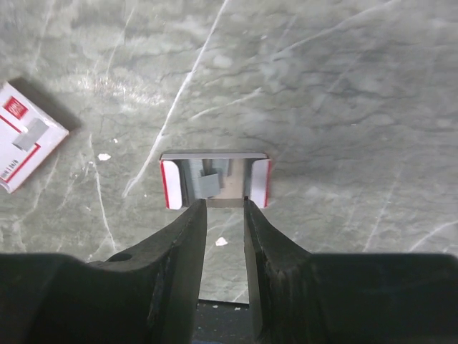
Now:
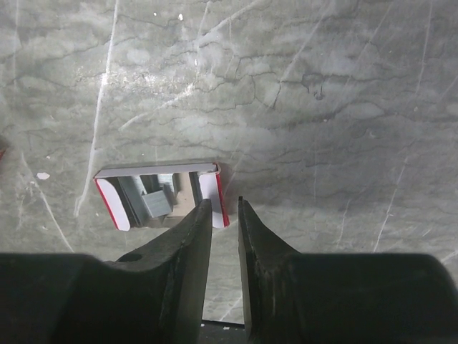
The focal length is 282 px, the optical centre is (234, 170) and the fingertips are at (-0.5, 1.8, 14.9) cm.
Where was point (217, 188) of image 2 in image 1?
[266, 173]
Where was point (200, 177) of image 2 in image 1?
[254, 162]
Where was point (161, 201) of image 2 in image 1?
[213, 184]
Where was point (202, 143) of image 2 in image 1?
[257, 136]
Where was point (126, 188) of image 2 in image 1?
[185, 170]
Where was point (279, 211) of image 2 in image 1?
[306, 196]
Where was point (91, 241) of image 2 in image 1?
[131, 222]
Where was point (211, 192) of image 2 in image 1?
[261, 176]
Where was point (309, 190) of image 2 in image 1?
[333, 179]
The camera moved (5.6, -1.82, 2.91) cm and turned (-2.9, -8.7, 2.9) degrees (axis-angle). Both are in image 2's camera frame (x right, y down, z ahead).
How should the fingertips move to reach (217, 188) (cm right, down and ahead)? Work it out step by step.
Same point in image 1: (266, 173)
Lens distortion: small
Corrected for the turn = (266, 173) rotated by (2.9, 8.7, -2.9) degrees = (310, 156)
Parallax in x = 310 − 217 = 93 px
Pixels from centre = 310 − 234 = 76 px
Depth = (focal length × move right − pixels from centre × move ahead) ÷ parallax = (282 × 5.6 − 76 × 2.91) ÷ 93 = (1579.2 − 221.16) ÷ 93 = 1358.04 ÷ 93 = 14.6 cm
Right of the camera = (x − centre x) × depth ÷ focal length = (217 − 234) × 14.6 ÷ 282 = -0.9 cm
Down from the camera = (y − centre y) × depth ÷ focal length = (188 − 170) × 14.6 ÷ 282 = 0.9 cm
Offset = (right, down, depth) − fingertips = (-0.9, 0.9, 14.6) − (-0.5, 1.8, 14.9) = (-0.4, -0.9, -0.3) cm
Between the fingers? yes
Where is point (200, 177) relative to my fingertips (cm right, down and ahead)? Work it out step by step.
Same point in image 1: (254, 162)
Lens distortion: small
Corrected for the turn = (254, 162) rotated by (2.9, 8.7, -2.9) degrees = (297, 145)
Parallax in x = 297 − 200 = 97 px
Pixels from centre = 297 − 234 = 63 px
Depth = (focal length × move right − pixels from centre × move ahead) ÷ parallax = (282 × 5.6 − 63 × 2.91) ÷ 97 = (1579.2 − 183.33) ÷ 97 = 1395.87 ÷ 97 = 14.4 cm
Right of the camera = (x − centre x) × depth ÷ focal length = (200 − 234) × 14.4 ÷ 282 = -1.7 cm
Down from the camera = (y − centre y) × depth ÷ focal length = (177 − 170) × 14.4 ÷ 282 = 0.4 cm
Offset = (right, down, depth) − fingertips = (-1.7, 0.4, 14.4) − (-0.5, 1.8, 14.9) = (-1.2, -1.4, -0.5) cm
Between the fingers? maybe
